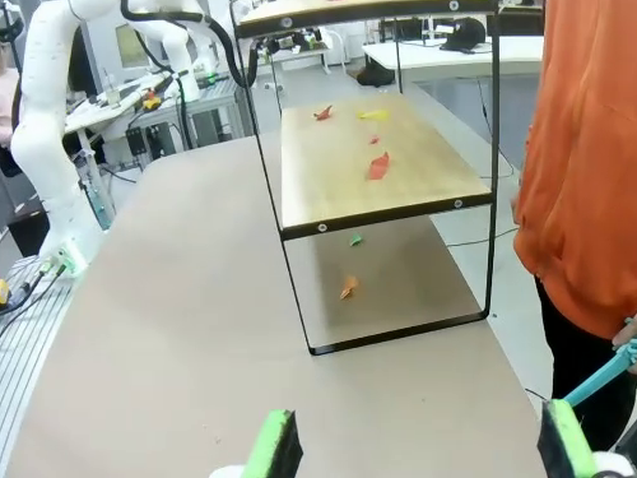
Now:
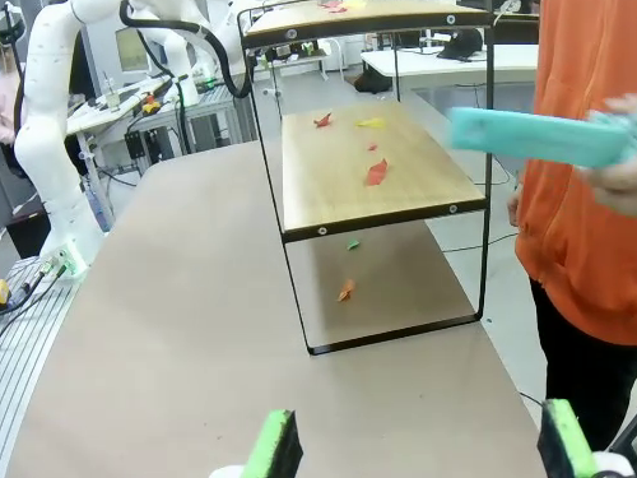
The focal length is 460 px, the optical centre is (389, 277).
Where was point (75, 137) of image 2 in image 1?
[76, 134]
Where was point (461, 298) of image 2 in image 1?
[467, 295]
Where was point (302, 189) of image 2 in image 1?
[302, 184]
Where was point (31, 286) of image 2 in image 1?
[31, 285]
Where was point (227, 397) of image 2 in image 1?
[226, 399]
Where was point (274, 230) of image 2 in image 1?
[272, 227]
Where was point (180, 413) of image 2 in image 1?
[178, 416]
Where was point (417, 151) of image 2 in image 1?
[420, 144]
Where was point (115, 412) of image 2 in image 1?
[113, 415]
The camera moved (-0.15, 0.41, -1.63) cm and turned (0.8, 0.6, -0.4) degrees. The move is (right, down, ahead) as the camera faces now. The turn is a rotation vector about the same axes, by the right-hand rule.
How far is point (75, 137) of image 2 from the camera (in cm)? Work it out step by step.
In image 1: (76, 134)
Lens distortion: too large to triangulate
Estimated depth ≈ 212.5 cm
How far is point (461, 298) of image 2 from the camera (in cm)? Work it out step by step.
In image 1: (467, 295)
Lens distortion: small
With the camera's turn undone = (467, 295) rotated by (-0.8, -0.6, 0.4) degrees = (462, 302)
Shift in y = 302 − 298 = 4 px, too small to triangulate
Estimated depth ≈ 57.1 cm
